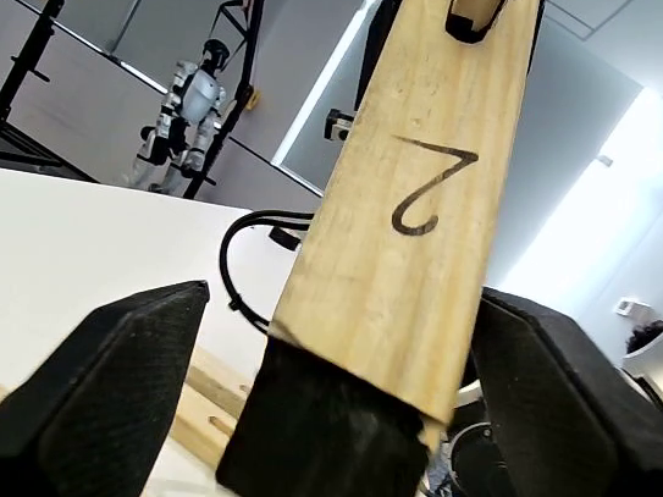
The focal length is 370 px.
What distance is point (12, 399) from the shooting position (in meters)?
0.07

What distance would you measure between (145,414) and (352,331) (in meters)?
0.05

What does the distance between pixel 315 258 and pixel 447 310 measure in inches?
1.41

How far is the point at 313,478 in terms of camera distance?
0.257ft

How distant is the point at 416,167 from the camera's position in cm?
11.5

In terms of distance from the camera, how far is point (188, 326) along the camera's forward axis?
0.350 ft

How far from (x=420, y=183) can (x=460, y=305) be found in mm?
40

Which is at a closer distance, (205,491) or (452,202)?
(452,202)

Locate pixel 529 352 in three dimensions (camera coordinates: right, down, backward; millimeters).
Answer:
(43, 23, -79)

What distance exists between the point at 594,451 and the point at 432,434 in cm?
2.8

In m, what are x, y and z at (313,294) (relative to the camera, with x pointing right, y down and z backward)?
(-0.005, 0.012, -0.091)

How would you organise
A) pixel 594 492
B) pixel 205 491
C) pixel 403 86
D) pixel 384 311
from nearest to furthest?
pixel 594 492 → pixel 384 311 → pixel 403 86 → pixel 205 491

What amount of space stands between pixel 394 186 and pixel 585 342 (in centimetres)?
6.3

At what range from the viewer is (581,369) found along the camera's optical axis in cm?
6.7

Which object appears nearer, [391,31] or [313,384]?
[313,384]

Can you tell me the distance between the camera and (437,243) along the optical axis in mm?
100

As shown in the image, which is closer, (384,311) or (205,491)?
(384,311)

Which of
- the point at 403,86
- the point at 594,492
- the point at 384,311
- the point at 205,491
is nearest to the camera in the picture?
the point at 594,492

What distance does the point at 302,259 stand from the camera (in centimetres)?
9.7

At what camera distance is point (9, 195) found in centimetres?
43.4

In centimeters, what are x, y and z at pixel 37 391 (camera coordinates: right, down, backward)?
(-5.2, 2.5, -6.6)

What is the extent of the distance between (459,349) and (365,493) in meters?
0.04

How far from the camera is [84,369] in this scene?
6.8 cm
